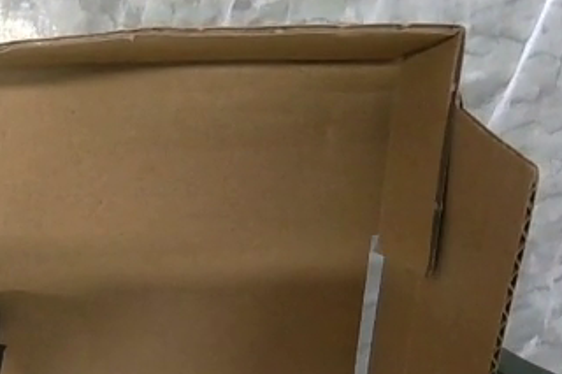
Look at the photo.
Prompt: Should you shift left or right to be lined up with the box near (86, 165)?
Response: left

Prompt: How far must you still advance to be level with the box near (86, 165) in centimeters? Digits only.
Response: 2.4

